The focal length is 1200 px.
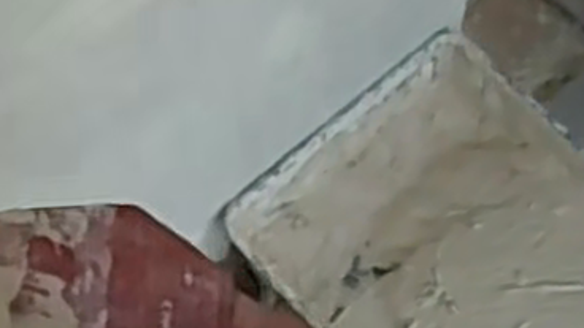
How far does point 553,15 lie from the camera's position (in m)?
1.653

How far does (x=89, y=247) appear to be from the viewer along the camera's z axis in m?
0.415

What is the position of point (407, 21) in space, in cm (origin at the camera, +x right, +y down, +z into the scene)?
(9.1, -11.4, 97.0)

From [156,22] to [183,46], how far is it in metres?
0.037

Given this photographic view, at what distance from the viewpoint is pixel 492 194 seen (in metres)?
1.042

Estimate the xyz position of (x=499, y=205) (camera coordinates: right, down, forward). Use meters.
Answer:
(0.176, 0.035, 1.031)

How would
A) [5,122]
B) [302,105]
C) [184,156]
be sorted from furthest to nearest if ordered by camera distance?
[302,105], [184,156], [5,122]

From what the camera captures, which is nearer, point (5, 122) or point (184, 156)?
point (5, 122)

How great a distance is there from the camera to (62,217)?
0.415 metres

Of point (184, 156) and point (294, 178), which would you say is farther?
point (294, 178)

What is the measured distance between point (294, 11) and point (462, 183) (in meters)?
0.309

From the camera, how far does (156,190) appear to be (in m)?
0.819

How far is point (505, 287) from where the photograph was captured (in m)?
0.982

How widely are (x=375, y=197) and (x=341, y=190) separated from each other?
0.030 metres

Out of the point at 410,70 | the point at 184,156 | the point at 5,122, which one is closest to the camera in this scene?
the point at 5,122

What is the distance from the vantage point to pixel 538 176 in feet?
3.410

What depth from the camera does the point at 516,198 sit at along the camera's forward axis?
1033 mm

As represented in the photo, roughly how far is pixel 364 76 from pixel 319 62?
0.091 meters

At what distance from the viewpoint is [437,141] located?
1087mm

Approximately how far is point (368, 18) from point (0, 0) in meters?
0.399

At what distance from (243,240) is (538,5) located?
0.815 meters

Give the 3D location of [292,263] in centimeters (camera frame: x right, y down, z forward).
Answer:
(0.1, 8.4, 101.1)
